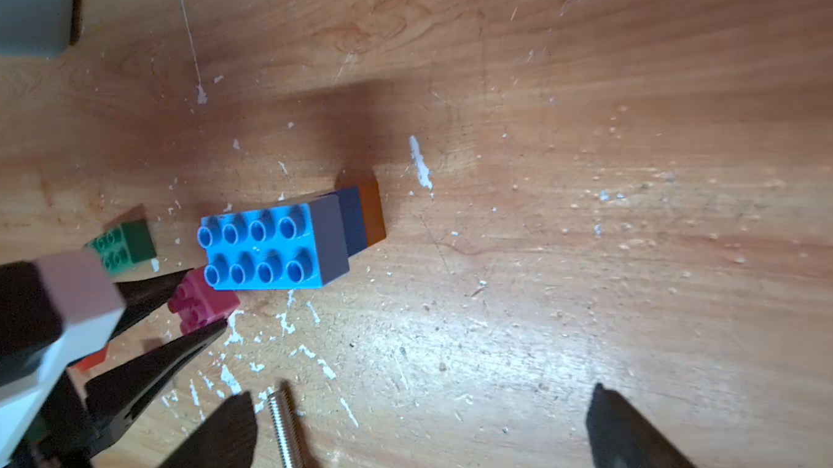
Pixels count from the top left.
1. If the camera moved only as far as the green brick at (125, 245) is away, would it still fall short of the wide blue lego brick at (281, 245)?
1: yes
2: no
2
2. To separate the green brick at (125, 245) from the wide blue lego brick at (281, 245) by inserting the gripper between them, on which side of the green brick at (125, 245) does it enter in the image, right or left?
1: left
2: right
2
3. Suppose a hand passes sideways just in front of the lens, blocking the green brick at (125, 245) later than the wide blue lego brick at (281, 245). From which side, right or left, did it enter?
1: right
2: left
1
